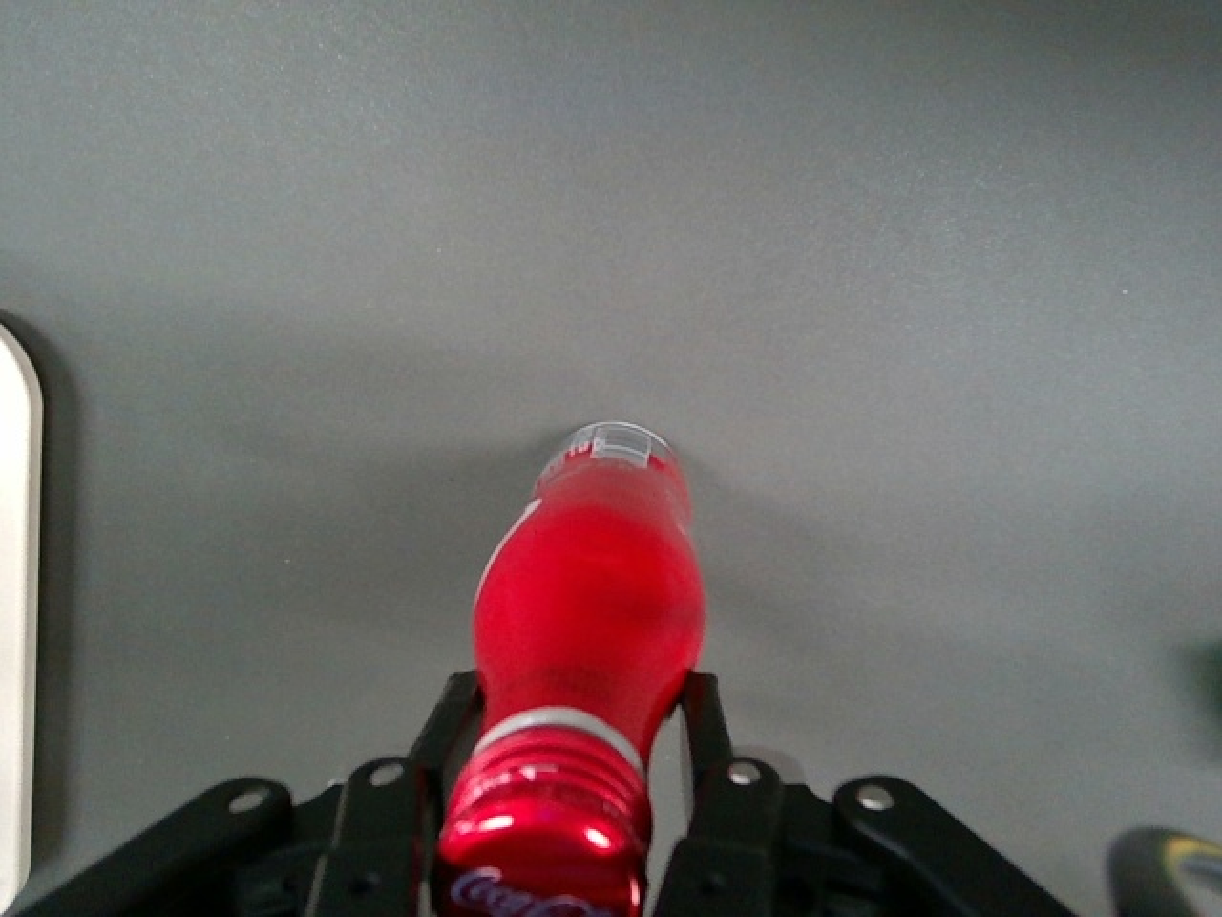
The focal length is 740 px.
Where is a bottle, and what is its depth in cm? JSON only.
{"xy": [592, 593], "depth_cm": 13.9}
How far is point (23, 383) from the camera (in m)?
0.254
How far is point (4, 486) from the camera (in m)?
0.267
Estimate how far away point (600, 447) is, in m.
0.231
